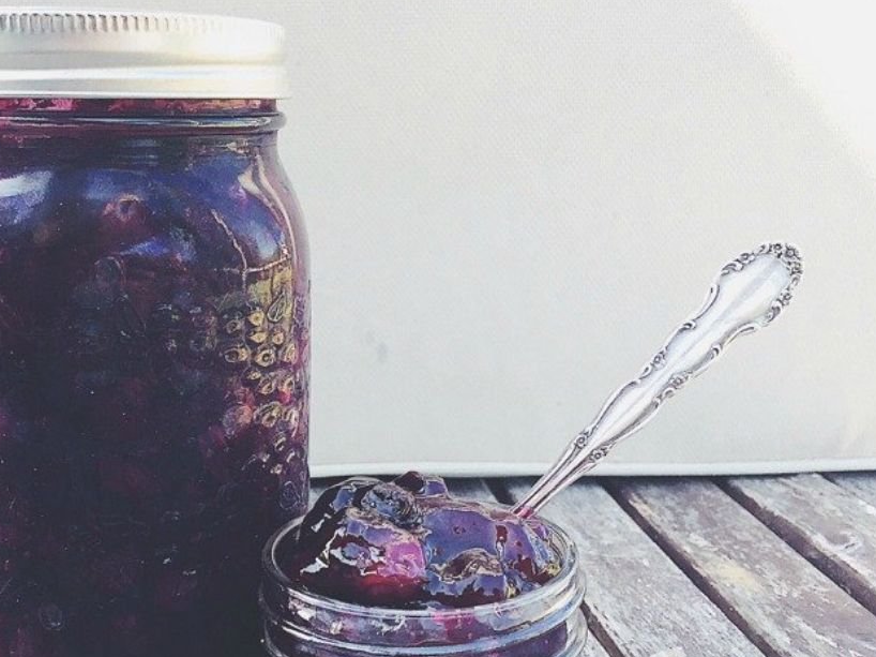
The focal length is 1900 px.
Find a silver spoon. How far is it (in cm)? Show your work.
Pixel: (680, 360)
Edges: (518, 514), (796, 249)
Size in pixels = √((796 - 518)² + (514 - 249)²) = 384 px
Physical size ≈ 9.1 cm
Depth = focal length · physical size / size in pixels = 1900 · 9.1 / 384 = 45.0 cm
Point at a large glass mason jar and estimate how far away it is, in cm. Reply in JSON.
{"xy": [99, 375], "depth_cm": 40.9}
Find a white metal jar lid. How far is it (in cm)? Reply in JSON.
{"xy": [84, 54], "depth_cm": 39.4}
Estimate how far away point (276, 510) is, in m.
0.45
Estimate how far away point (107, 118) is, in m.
0.40
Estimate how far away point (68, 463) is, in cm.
41.6
